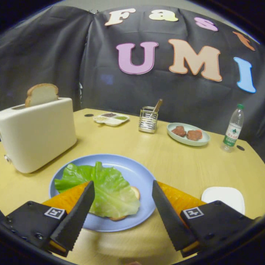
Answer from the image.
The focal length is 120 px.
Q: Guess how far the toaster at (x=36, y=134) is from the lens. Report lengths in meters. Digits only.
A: 0.213
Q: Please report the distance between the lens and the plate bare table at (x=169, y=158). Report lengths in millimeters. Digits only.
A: 357
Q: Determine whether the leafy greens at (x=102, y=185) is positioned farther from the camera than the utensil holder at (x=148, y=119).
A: no
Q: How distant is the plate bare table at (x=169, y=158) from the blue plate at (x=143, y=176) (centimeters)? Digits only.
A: 14.7
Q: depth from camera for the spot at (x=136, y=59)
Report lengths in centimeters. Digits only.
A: 72.3
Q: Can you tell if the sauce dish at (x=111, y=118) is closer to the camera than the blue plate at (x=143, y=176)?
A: no
